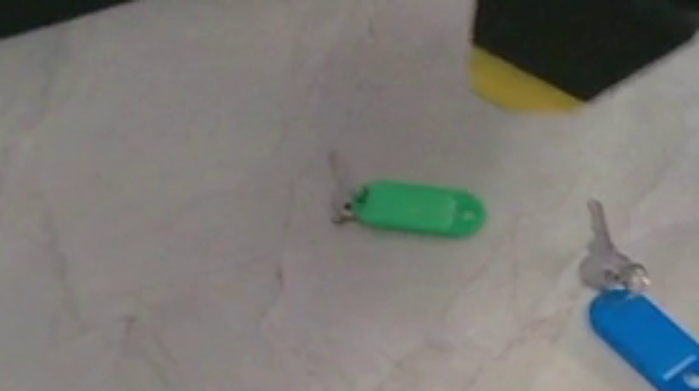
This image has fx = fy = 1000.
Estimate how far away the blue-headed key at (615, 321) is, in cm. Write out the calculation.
Actual size ~ 2.2 cm
Endpoints: (597, 336), (648, 298)
Apparent size = sqrt((648 - 597)**2 + (336 - 298)**2) = 64 px
Depth = focal length * actual size / apparent size = 1000 * 2.2 / 64 = 34.4 cm
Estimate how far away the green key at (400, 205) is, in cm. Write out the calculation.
Actual size ~ 5.7 cm
Endpoints: (336, 188), (481, 227)
Apparent size = sqrt((481 - 336)**2 + (227 - 188)**2) = 150 px
Depth = focal length * actual size / apparent size = 1000 * 5.7 / 150 = 38.0 cm
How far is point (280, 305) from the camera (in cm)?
34.7
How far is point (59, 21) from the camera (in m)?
0.452
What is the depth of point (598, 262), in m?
0.348
